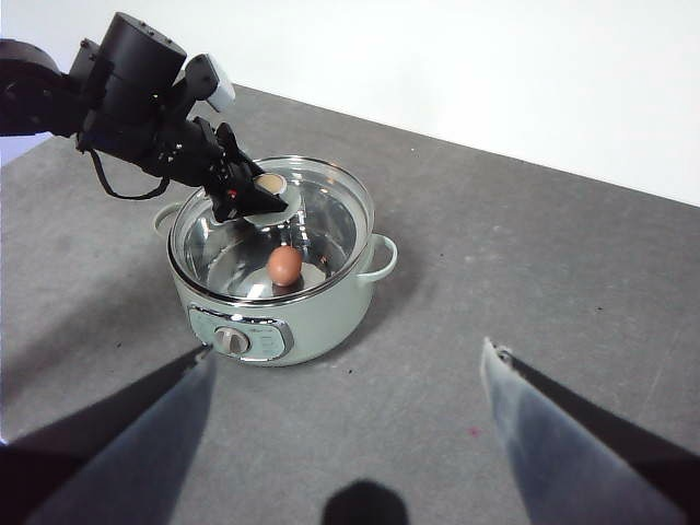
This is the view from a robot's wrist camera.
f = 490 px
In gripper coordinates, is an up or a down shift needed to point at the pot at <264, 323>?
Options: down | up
down
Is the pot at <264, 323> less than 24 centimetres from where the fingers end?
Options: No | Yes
No
